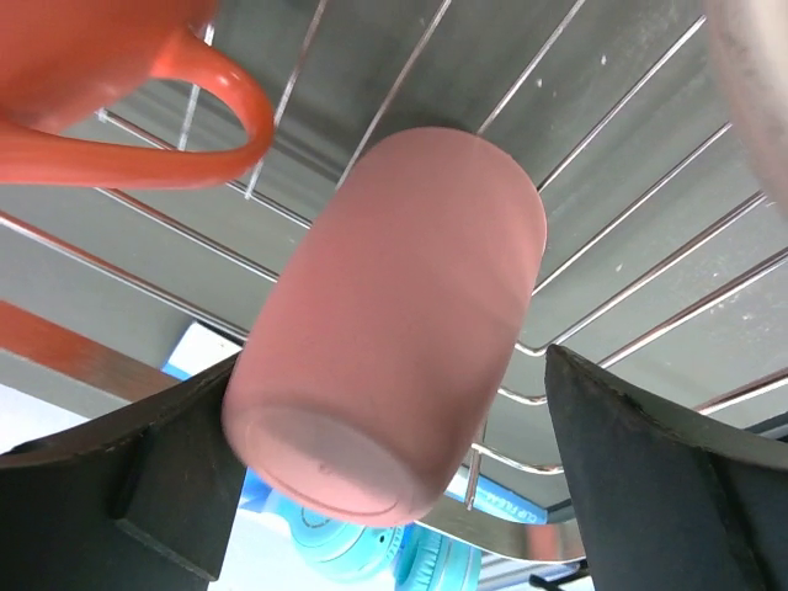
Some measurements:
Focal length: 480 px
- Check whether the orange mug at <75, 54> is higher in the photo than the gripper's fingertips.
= yes
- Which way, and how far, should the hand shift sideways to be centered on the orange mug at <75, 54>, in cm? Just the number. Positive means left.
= 6.7
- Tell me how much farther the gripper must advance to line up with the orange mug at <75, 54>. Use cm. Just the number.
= 1.7
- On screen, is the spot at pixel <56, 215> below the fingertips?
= no
